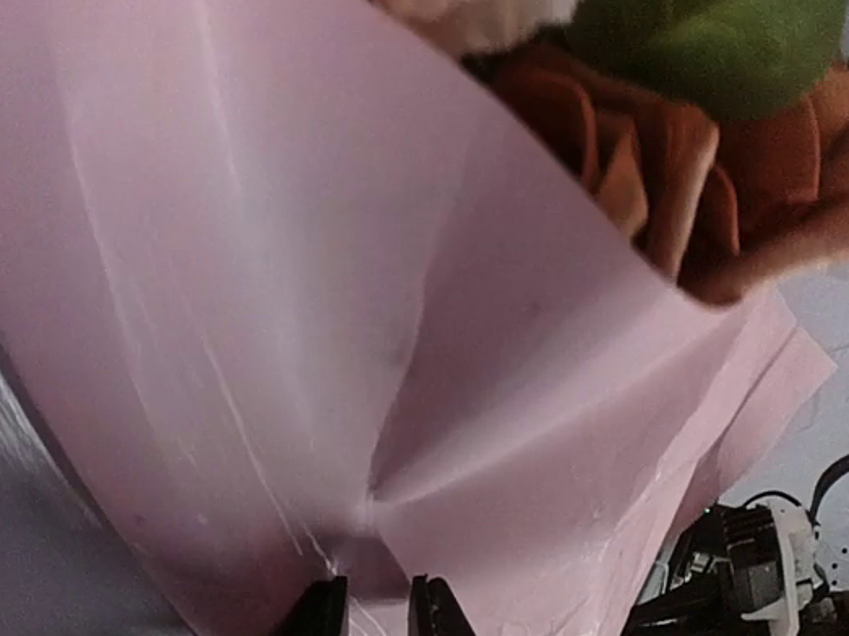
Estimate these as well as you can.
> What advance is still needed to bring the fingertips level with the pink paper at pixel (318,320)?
1.2 centimetres
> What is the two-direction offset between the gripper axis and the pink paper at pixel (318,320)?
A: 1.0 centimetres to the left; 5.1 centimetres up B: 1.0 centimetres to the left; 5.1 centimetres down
A
